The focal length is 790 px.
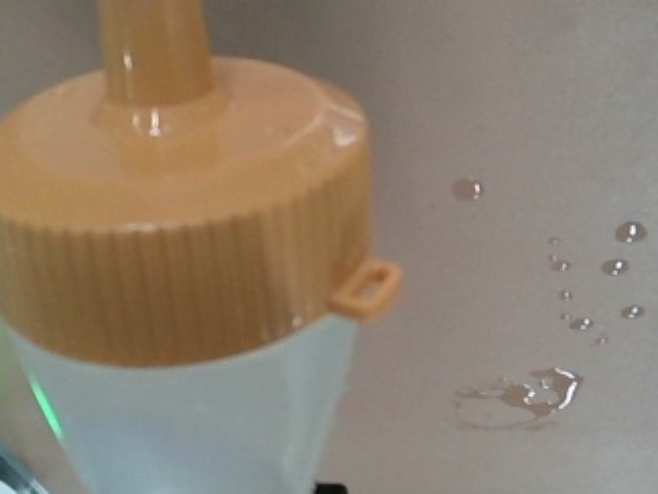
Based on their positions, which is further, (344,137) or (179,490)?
(344,137)

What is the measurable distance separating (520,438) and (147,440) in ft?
1.389

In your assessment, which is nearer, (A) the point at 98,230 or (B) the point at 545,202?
(A) the point at 98,230

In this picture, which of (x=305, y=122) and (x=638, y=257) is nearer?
(x=305, y=122)

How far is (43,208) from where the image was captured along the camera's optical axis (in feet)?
0.292

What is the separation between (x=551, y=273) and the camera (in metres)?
0.375

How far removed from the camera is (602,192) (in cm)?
33.5

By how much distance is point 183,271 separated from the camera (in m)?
0.090

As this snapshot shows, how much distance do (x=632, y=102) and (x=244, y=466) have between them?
243 millimetres

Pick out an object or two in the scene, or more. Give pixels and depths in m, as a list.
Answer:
- whitish bottle [204, 442]: 0.105 m

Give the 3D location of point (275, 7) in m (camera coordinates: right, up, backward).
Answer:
(-0.020, 0.086, -0.281)

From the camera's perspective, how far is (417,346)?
1.409 ft

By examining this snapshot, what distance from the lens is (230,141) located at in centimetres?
9.9

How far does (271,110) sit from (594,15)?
0.667 feet

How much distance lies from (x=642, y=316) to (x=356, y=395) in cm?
16.8

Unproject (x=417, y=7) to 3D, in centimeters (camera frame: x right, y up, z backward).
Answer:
(3.1, 8.4, -27.7)

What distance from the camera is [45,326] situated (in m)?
0.096

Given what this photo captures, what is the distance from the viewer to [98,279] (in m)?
0.090
